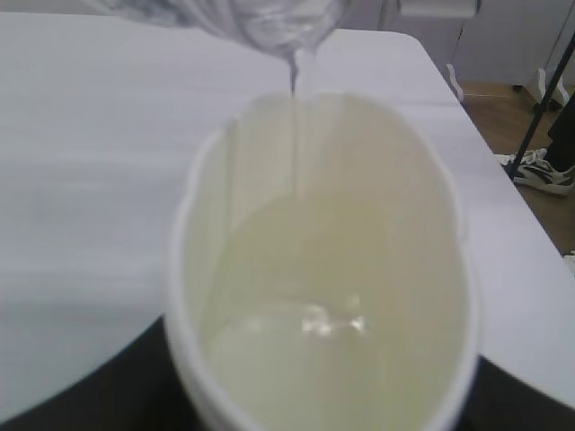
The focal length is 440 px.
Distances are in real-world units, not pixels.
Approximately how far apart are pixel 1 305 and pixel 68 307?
0.028 m

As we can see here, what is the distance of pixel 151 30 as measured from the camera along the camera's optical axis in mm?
435

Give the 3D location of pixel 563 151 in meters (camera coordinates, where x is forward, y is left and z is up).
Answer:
(1.475, -0.913, 0.164)

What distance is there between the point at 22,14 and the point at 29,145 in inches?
9.71

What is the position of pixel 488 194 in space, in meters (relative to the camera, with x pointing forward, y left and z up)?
(0.270, -0.122, 0.004)

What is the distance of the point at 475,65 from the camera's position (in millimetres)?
1948

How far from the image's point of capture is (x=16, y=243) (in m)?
0.217

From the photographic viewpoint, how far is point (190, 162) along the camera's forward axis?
10.91 inches

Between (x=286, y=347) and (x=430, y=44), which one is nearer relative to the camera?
(x=286, y=347)

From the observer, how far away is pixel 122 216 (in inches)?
9.30

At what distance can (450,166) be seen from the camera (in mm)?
290

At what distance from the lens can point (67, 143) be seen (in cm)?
28.4

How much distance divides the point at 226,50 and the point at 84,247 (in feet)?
0.841

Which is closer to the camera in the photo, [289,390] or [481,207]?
[289,390]

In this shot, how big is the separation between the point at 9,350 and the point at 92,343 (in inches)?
1.23

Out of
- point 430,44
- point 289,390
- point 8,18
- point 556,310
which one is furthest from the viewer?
point 430,44

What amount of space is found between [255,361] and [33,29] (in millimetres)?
403

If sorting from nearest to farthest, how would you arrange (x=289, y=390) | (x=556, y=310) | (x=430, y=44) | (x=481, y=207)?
(x=289, y=390), (x=556, y=310), (x=481, y=207), (x=430, y=44)

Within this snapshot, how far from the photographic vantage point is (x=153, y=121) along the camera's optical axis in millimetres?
310

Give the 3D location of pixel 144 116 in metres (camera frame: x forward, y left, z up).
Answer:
(0.314, 0.101, 0.060)

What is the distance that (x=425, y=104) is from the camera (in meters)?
0.355

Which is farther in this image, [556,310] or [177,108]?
[177,108]

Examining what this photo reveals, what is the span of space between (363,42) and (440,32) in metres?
1.536
